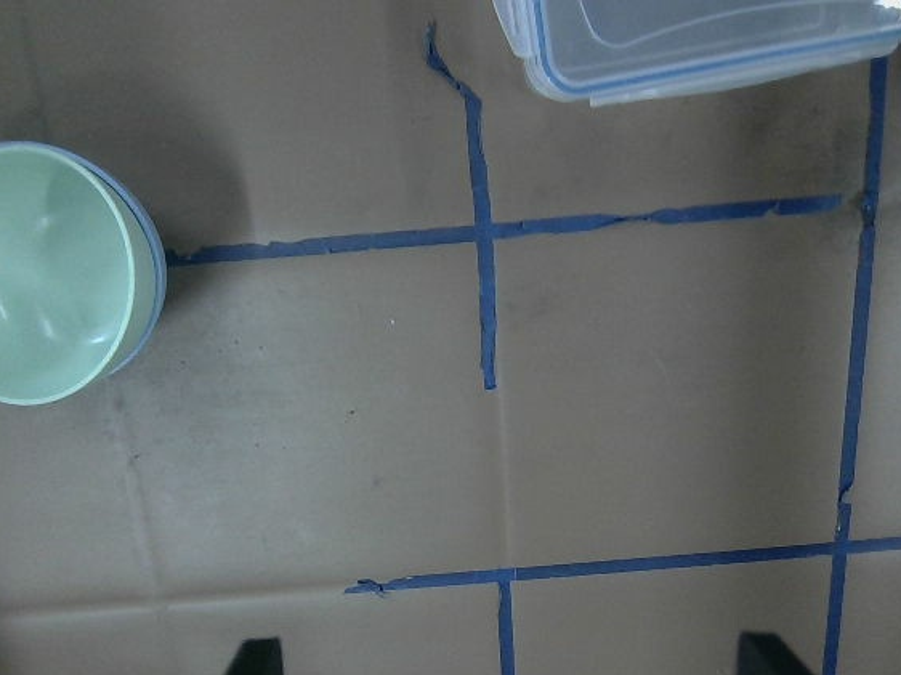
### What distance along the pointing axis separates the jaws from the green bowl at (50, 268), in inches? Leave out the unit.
11.8

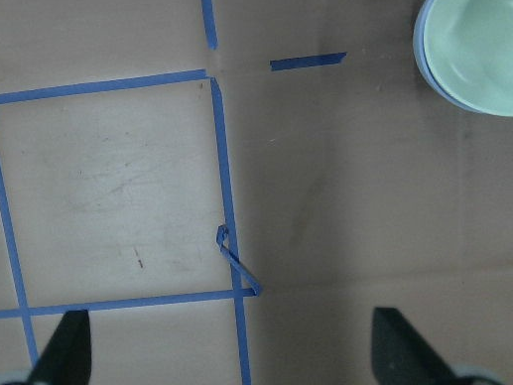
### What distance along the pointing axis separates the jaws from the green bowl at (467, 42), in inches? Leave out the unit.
11.1

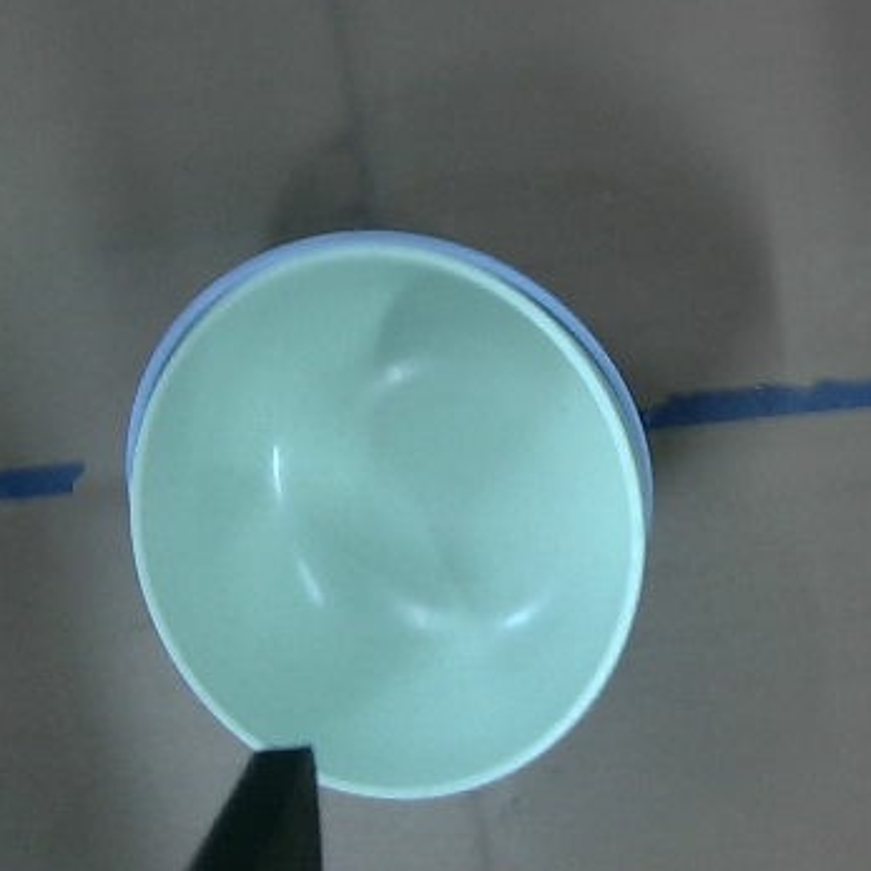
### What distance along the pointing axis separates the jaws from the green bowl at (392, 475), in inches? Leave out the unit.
7.2

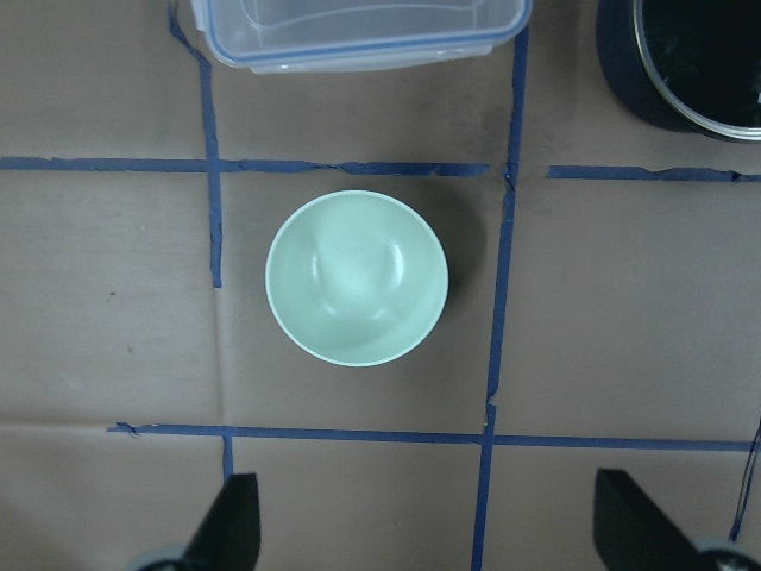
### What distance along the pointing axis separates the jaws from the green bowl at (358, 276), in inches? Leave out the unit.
11.9

